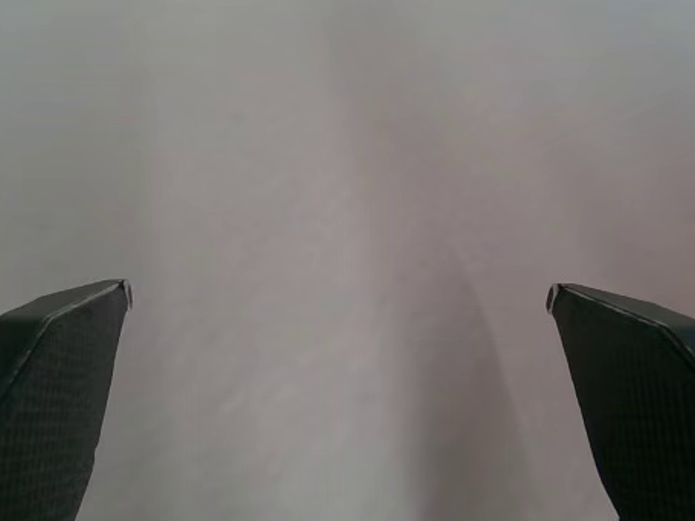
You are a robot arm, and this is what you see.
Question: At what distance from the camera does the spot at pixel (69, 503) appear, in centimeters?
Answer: roughly 7.2cm

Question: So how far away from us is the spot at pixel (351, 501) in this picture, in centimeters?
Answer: roughly 10.6cm

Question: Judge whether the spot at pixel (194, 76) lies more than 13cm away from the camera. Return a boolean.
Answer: true

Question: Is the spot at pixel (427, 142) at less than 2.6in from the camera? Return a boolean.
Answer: false

